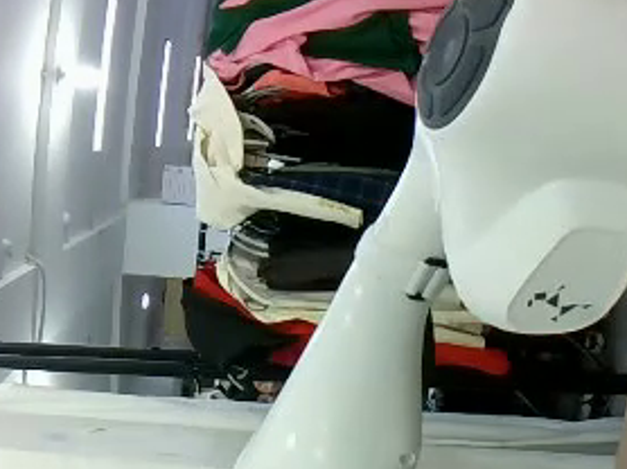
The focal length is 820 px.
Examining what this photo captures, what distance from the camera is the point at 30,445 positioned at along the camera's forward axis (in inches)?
69.36

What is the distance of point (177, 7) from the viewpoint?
5.469 metres

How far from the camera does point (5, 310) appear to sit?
3.407 meters

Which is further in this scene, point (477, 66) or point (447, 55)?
point (447, 55)

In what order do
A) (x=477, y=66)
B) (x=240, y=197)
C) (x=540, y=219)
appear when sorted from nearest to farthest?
(x=477, y=66) < (x=540, y=219) < (x=240, y=197)

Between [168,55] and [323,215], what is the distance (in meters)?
4.037

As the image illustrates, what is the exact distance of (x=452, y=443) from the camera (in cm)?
214.2

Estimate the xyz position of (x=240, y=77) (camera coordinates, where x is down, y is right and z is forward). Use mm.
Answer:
(-352, -164, 1809)

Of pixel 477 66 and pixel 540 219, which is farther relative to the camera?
pixel 540 219

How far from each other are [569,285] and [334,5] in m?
1.411

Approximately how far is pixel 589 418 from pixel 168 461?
1.479 metres

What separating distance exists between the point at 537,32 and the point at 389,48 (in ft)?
4.627

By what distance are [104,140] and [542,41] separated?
4.404 m

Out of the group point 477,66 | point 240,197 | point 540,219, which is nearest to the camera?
point 477,66

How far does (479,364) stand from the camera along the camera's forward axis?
1.994 m

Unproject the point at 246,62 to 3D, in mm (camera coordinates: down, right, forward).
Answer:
(-380, -147, 1771)

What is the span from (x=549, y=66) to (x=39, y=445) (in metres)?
1.721

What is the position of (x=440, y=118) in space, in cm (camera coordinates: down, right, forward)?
(-4.9, 5.2, 33.5)

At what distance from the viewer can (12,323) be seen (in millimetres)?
3474

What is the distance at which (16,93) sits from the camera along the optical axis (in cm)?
327.4

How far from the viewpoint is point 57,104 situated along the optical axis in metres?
3.733

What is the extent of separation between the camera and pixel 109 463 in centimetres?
173.2
